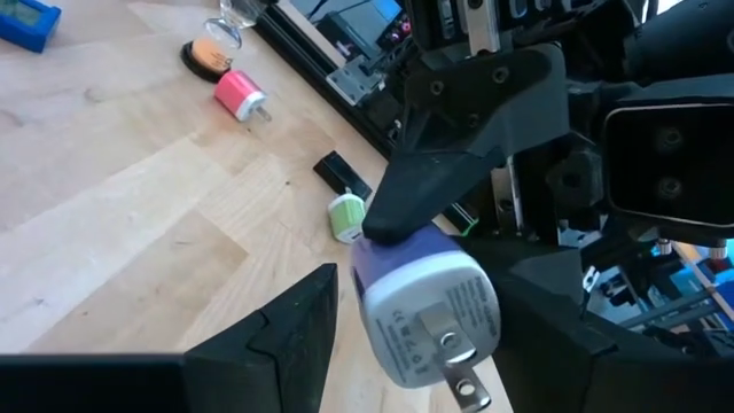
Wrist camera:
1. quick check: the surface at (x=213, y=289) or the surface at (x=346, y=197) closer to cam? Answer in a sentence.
The surface at (x=213, y=289) is in front.
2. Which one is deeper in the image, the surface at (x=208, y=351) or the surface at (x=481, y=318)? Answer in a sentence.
The surface at (x=481, y=318) is more distant.
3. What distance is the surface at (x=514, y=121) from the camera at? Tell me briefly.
118 millimetres from the camera.
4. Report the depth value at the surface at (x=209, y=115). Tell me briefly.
Roughly 314 millimetres.
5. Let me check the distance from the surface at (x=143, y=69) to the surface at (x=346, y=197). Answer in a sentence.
My estimate is 193 millimetres.
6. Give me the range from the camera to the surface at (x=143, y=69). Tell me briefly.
Maybe 291 millimetres.
